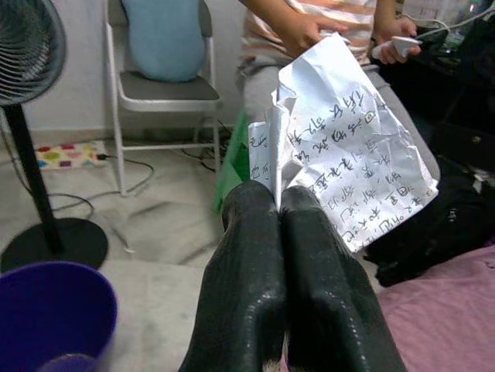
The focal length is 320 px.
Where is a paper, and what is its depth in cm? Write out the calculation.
Position in the image: (337, 143)
Edges: (280, 85), (385, 232)
Span in pixels = √((385 − 280)² + (232 − 85)²) = 181 px
Actual span ≈ 7.1 cm
Distance from the camera = focal length × actual span ÷ span in pixels = 320 × 7.1 ÷ 181 = 12.6 cm
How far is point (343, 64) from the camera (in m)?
0.108
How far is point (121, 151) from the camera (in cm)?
123.3
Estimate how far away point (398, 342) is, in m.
0.436
